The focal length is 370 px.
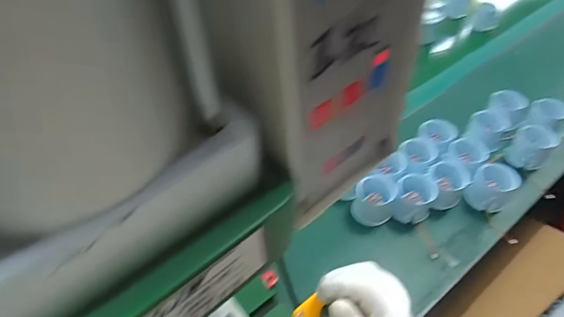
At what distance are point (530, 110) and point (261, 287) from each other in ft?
1.856

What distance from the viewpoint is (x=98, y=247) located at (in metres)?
0.128

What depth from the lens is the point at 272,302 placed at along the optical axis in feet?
1.373

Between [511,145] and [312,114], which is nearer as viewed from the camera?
[312,114]

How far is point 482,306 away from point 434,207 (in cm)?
35.9

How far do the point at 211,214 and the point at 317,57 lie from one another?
0.076 meters

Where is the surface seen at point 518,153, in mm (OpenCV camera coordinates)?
(385, -8, 608)

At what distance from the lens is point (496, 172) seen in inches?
21.82

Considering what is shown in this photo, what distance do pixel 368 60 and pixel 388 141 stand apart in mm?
71

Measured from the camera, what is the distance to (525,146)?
0.603 m

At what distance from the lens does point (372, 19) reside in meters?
0.147

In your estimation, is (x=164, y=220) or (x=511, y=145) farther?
(x=511, y=145)

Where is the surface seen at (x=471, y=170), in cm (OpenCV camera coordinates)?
(28.2, 1.8, 55.6)

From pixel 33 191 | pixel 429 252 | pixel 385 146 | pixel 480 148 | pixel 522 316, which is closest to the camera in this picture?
pixel 33 191

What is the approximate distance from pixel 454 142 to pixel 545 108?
20.2cm

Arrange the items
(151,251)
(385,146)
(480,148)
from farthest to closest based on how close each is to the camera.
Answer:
(480,148) > (385,146) > (151,251)

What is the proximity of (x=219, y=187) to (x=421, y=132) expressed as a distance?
1.776 feet

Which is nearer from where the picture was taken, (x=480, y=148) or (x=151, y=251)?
(x=151, y=251)

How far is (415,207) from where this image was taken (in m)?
0.546

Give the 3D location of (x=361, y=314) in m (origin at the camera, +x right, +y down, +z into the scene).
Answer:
(0.077, 0.152, 0.364)

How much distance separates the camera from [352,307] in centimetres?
36.5

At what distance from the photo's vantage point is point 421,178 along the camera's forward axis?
1.764 ft

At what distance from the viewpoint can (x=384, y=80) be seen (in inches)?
7.21
